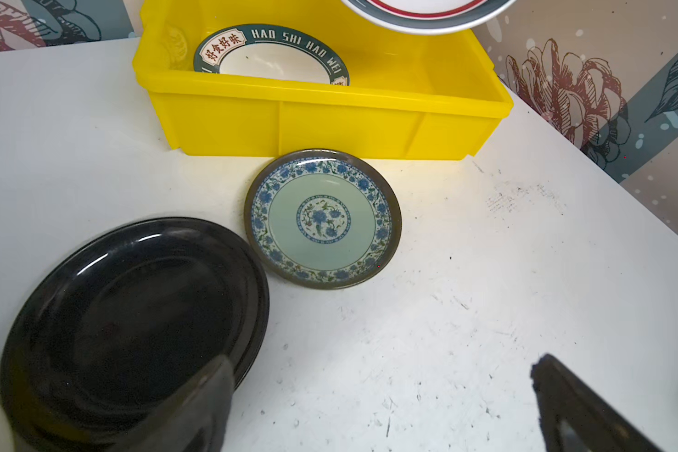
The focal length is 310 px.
relative to the teal-patterned plate at (321,214), is the yellow plastic bin at (425,101) left or right in the picture?
=> Right.
From the camera's view, to reach the black plate at (155,300), which way must the lettered plate at (271,52) travel horizontally?
=> Left.
Relative to the camera, is the lettered plate at (271,52) closer or farther than the black plate at (155,300)?
=> Farther.
Is the teal-patterned plate at (321,214) wider than a width of 220 mm?
=> No.
Using the lettered plate at (271,52) as the origin, is the black plate at (155,300) up or down along the image's vertical axis?
=> Down.
relative to the black plate at (155,300), is the teal-patterned plate at (321,214) down or up in the photo
=> Up.
Using the black plate at (155,300) as the anchor, which vertical direction in the image is the yellow plastic bin at (425,101)? Answer up or down.
=> Up.
